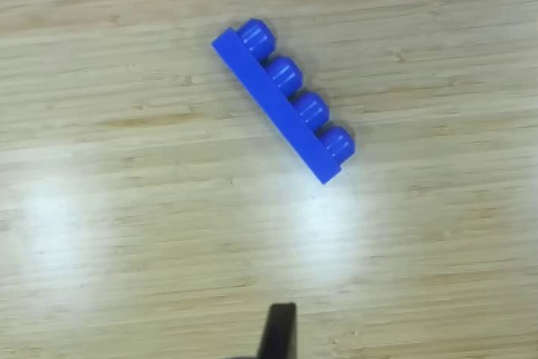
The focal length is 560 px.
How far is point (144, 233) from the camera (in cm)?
46.6
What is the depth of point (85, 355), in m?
0.498
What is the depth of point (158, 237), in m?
0.467
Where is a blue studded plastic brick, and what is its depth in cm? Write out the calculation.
Pixel: (271, 77)
Endpoints: (235, 30), (340, 168)
Size in pixels = sqrt((340 - 235)^2 + (168 - 30)^2) = 173 px
Real size: about 12.1 cm
Distance from the camera = focal length * real size / size in pixels = 560 * 12.1 / 173 = 39.2 cm
